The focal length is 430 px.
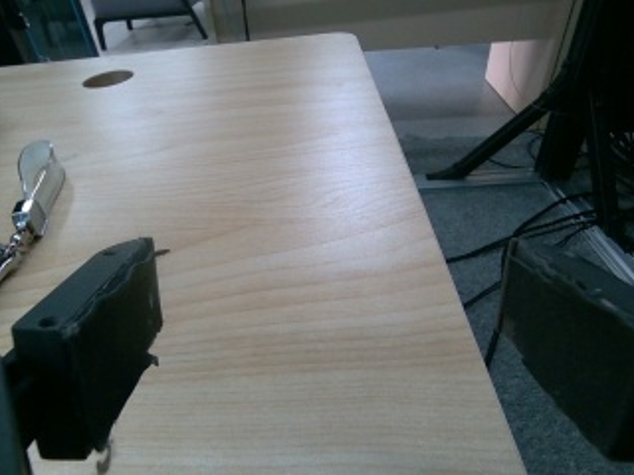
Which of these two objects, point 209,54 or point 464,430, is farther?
point 209,54

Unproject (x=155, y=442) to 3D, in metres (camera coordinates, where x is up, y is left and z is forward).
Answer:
(-0.063, 0.050, 0.129)

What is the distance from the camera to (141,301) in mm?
84

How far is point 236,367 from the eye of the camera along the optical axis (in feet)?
0.488

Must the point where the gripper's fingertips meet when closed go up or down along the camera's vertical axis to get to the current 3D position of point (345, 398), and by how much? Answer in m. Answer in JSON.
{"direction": "down", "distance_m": 0.043}

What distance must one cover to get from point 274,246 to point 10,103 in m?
0.335

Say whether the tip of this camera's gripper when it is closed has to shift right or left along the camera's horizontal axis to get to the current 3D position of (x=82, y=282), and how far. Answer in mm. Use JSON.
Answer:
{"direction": "left", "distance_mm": 45}

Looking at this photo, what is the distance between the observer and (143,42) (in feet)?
10.117

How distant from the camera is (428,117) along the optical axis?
5.831 ft

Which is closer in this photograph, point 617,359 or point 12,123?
point 617,359

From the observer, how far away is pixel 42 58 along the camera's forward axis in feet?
4.822

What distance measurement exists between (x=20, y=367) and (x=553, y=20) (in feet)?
5.605

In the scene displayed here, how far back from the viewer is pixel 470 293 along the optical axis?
104.6 cm

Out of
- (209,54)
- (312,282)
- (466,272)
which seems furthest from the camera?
(466,272)

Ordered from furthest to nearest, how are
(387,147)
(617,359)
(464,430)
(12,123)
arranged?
(12,123) > (387,147) > (464,430) > (617,359)

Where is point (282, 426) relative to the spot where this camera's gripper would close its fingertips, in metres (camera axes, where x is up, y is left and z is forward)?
(-0.050, 0.014, 0.019)

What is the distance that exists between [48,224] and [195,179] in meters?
0.082

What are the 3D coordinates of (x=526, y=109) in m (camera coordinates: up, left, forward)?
(0.365, -0.595, 1.257)

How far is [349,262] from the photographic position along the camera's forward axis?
0.187 metres

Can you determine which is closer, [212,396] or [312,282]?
[212,396]

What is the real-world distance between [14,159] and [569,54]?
1.297 m

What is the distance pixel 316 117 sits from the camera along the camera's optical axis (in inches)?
11.94

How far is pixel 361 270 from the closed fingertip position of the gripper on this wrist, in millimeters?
72

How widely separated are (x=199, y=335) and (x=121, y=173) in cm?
14.8

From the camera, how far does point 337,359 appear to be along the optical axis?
150mm

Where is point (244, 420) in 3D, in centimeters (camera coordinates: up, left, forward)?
(-5.8, 2.3, 13.4)

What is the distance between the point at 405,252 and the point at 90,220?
163 mm
